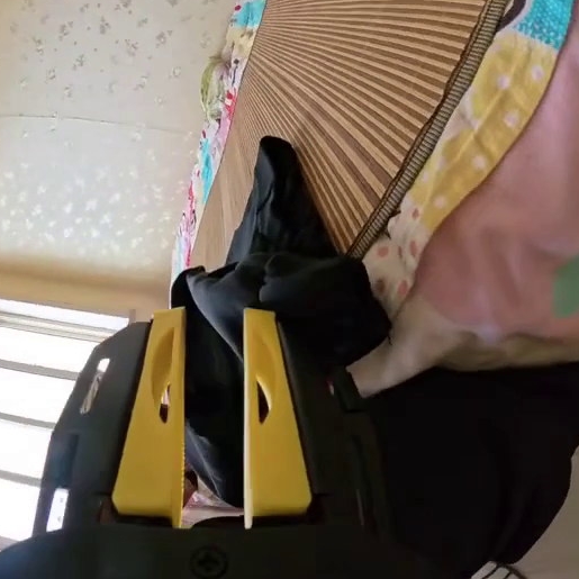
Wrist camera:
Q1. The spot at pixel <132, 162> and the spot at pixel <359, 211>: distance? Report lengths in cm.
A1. 190.7

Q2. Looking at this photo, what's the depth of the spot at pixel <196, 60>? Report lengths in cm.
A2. 137.5

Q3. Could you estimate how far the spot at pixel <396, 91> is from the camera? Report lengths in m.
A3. 0.207

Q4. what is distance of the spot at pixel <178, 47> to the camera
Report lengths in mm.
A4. 1303

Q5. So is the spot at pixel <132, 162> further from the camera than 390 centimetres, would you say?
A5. no

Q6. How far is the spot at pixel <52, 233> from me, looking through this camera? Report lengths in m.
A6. 1.895

